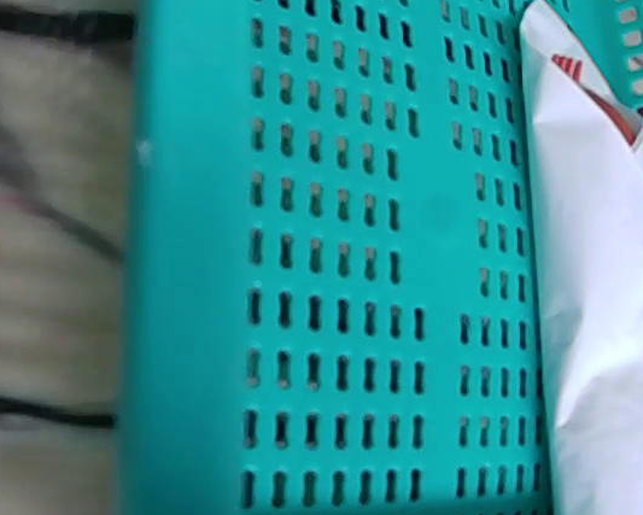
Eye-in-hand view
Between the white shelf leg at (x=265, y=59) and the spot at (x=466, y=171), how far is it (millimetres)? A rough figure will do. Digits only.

white shelf leg not found

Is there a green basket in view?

yes

